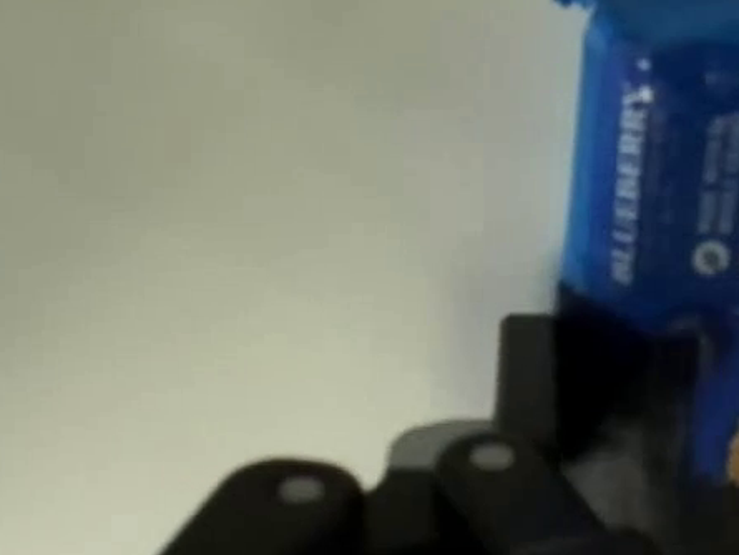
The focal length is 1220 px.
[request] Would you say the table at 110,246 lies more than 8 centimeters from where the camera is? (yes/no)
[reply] Yes.
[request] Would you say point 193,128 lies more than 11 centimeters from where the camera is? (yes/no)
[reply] Yes.
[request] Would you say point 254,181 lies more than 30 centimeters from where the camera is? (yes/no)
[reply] No.
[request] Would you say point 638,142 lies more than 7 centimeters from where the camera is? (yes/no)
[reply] Yes.
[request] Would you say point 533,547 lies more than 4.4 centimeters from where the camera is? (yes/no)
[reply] Yes.
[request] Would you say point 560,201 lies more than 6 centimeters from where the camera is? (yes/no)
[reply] Yes.
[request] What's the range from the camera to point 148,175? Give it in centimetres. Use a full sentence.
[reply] The range from the camera to point 148,175 is 16.5 centimeters.
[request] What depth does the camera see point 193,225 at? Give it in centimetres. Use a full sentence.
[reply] Measured from the camera, point 193,225 is 16.7 centimeters away.
